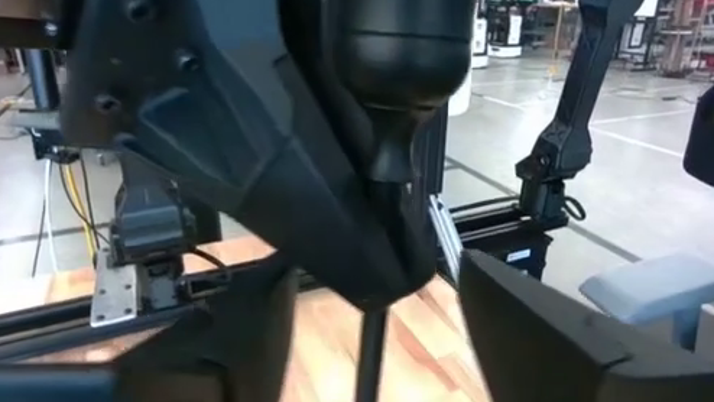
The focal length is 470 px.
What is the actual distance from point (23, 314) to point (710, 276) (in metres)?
0.978

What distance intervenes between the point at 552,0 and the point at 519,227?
4.705 metres

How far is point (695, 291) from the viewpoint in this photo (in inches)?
28.88

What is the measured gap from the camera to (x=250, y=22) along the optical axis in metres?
0.086

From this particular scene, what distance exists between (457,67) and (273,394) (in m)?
0.069

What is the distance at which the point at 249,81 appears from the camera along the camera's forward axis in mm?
84

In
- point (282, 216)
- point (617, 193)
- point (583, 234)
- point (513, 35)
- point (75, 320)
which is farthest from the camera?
point (513, 35)

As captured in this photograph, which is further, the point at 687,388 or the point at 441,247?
the point at 441,247

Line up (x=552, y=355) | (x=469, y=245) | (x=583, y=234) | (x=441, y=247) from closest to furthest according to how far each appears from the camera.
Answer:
(x=552, y=355), (x=441, y=247), (x=469, y=245), (x=583, y=234)

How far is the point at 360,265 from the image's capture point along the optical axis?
92 millimetres

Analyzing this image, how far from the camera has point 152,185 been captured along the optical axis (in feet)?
1.627

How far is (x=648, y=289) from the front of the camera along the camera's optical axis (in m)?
0.726

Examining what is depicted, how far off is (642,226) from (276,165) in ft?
9.810

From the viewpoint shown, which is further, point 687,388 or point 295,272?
point 295,272

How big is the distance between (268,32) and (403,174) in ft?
0.126

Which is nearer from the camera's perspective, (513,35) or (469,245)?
(469,245)

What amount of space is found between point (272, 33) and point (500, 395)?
0.080 metres

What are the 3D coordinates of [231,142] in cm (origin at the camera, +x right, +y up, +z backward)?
(-2.6, 1.2, -9.5)

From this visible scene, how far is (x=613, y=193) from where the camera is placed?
3021mm

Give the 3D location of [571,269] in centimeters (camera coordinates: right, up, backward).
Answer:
(100.1, -32.0, -224.0)

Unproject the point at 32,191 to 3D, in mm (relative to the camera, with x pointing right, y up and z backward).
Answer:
(-2108, 60, -2924)

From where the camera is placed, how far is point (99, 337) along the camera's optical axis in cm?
52.6

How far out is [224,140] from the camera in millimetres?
96
